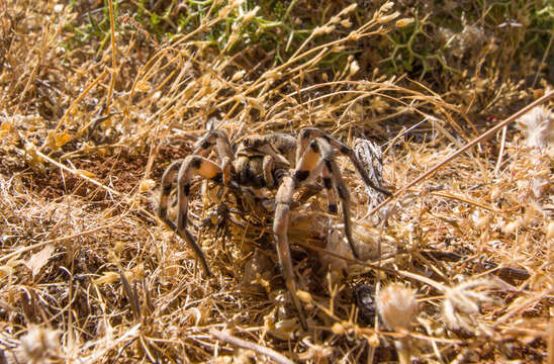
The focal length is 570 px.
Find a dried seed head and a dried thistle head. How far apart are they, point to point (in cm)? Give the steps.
Dried seed head: pixel (396, 306), depth: about 13.7 cm
Dried thistle head: pixel (466, 303), depth: about 13.5 cm
Gap across the image: about 1.6 cm
Depth gap = 13.7 - 13.5 = 0.2 cm
Straight-line distance = sqrt(gap across the image^2 + depth gap^2) = sqrt(1.6^2 + 0.2^2) = 1.6 cm
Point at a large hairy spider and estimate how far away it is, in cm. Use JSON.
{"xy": [269, 174], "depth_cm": 18.1}
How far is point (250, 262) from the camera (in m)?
0.18
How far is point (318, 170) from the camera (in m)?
0.17
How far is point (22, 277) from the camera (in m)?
0.18
